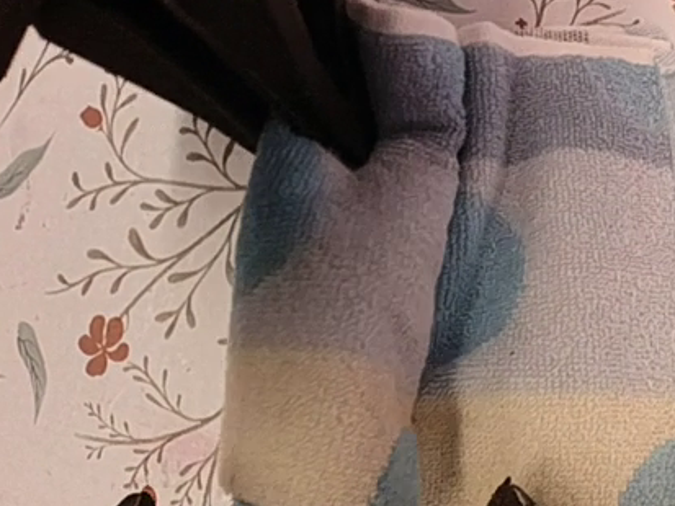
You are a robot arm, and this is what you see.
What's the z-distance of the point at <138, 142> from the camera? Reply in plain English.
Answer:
Measured from the camera, the point at <138, 142> is 170 millimeters away.
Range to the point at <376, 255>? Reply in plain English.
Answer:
From where the picture was taken, the point at <376, 255> is about 114 millimeters away.
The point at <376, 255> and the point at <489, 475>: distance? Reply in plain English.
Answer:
Measured in 3D, the distance from the point at <376, 255> to the point at <489, 475> is 54 millimeters.
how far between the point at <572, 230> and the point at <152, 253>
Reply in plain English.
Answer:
The point at <572, 230> and the point at <152, 253> are 117 millimeters apart.
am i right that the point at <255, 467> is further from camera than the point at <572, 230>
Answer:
no
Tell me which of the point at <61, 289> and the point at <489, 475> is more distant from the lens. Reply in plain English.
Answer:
Of the two, the point at <61, 289> and the point at <489, 475>, the farther is the point at <61, 289>.
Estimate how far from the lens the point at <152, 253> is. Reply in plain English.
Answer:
The depth of the point at <152, 253> is 160 millimeters.
